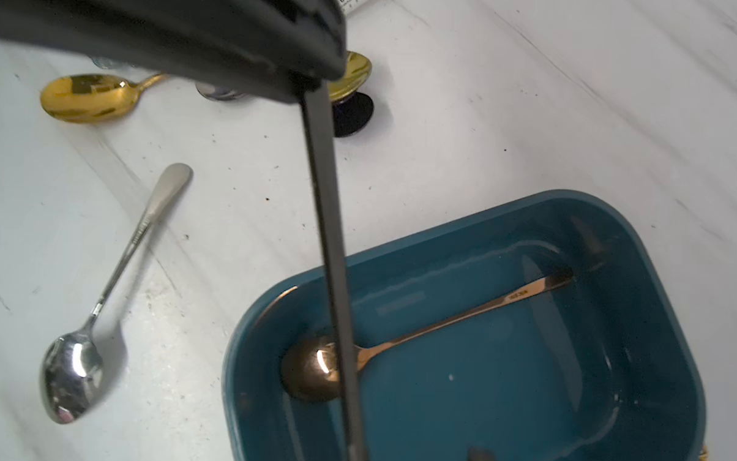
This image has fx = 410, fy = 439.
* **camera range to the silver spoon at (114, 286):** 296 mm
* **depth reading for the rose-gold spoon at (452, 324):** 279 mm
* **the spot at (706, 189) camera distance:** 302 mm
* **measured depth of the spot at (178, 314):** 290 mm
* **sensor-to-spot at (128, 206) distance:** 310 mm
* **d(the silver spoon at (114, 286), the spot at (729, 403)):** 432 mm
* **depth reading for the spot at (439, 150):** 315 mm
